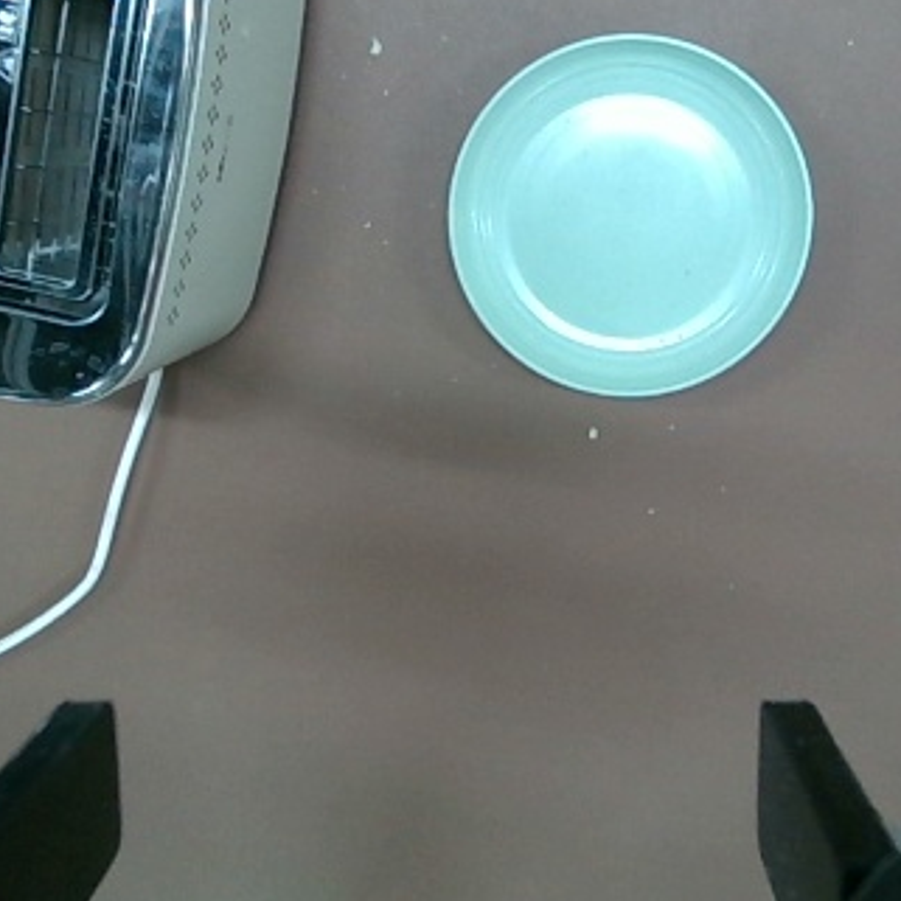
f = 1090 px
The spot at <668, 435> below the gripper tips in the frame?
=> No.
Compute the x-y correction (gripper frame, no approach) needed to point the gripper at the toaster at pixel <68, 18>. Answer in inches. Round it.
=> Left by 7 inches, up by 6 inches.
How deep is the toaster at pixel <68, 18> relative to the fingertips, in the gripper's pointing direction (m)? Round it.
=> 0.33 metres.
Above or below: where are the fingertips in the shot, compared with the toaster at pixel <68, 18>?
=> Below.
